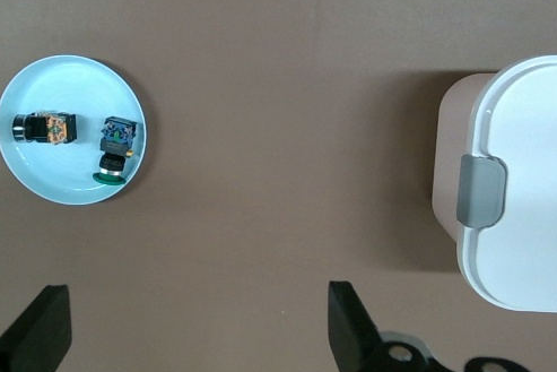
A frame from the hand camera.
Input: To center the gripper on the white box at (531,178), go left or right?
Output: right
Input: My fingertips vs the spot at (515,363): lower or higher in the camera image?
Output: higher
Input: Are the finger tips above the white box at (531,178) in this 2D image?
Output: no
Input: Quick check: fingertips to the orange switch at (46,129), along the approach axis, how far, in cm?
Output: 35.5 centimetres
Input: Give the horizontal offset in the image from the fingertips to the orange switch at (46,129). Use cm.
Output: left 20.6 centimetres
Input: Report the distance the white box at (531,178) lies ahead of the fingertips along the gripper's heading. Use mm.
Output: 216 millimetres
